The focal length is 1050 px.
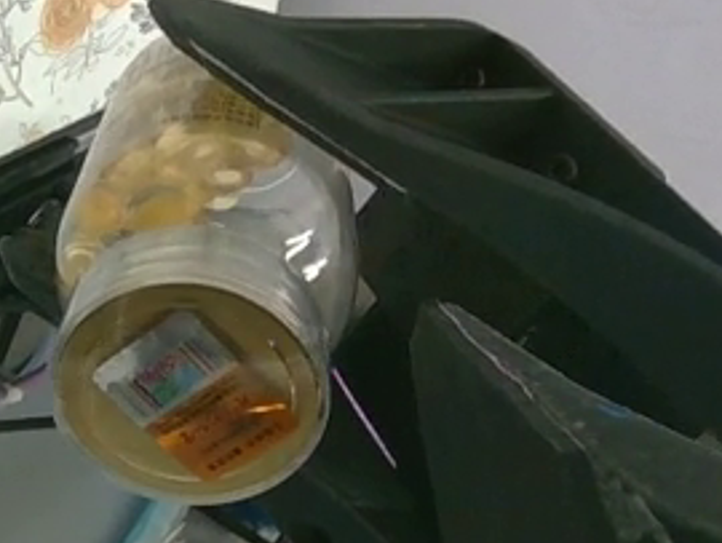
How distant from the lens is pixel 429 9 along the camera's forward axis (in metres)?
0.676

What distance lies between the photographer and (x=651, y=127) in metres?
0.660

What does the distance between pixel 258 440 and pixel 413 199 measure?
5.0 centimetres

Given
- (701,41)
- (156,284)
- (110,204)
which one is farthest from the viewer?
(701,41)

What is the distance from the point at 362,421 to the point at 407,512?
0.025 meters

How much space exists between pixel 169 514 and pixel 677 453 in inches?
35.27

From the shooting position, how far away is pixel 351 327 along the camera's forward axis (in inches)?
9.53

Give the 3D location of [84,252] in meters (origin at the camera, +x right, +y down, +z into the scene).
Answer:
(-0.042, -0.003, 0.155)

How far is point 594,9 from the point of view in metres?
0.642

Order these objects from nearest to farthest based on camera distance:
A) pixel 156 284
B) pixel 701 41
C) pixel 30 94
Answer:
pixel 156 284, pixel 30 94, pixel 701 41

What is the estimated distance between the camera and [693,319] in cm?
17.3

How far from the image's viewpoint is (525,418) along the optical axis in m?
0.103

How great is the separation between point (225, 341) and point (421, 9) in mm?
569

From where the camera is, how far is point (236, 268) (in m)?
0.141

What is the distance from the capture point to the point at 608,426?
10.2cm

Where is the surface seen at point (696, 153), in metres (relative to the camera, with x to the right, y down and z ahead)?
(0.198, -0.071, 0.657)

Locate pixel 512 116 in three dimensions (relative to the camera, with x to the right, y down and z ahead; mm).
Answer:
(28, -30, 204)

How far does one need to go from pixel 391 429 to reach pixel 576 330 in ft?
0.152

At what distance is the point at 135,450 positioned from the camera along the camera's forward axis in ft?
0.493

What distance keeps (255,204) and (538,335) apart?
7.6cm

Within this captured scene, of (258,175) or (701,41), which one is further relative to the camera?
(701,41)

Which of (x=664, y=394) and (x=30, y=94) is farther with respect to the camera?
(x=30, y=94)

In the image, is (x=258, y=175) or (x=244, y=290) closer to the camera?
(x=244, y=290)
